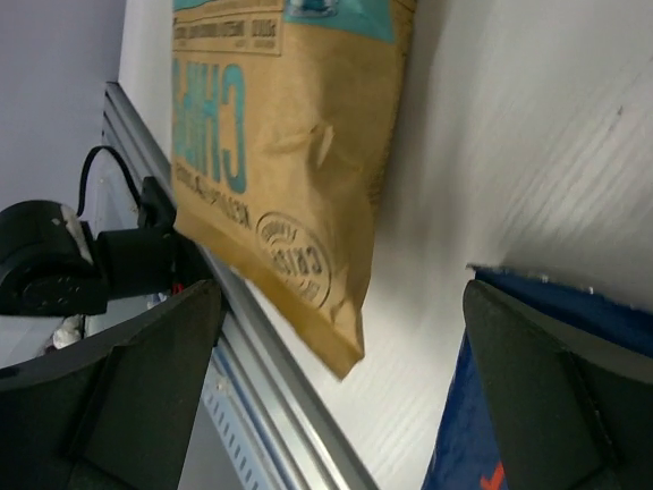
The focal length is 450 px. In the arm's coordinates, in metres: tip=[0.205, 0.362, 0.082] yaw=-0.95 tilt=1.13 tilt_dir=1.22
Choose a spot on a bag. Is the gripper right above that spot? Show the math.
Bag: pixel (290, 44)
Going straight down, the gripper lands at: (455, 275)
Error right in the picture ≈ -0.015 m
Error up in the picture ≈ 0.086 m
Picture right, in the arm's axes = (cos(yaw), sin(yaw)) = (cos(-0.95), sin(-0.95)) = (0.582, -0.813)
Picture up, in the arm's axes = (-sin(yaw), cos(yaw)) = (0.813, 0.582)
Move = error right * picture right + error up * picture up = -0.015 * (0.582, -0.813) + 0.086 * (0.813, 0.582) = (0.061, 0.062) m
Goal = tip + move = (0.205, 0.362) + (0.061, 0.062) = (0.266, 0.424) m
Distance to move = sqrt(0.061^2 + 0.062^2) = 0.087 m
Lined up (within 0.02 m)? 0.087 >= 0.02, so no
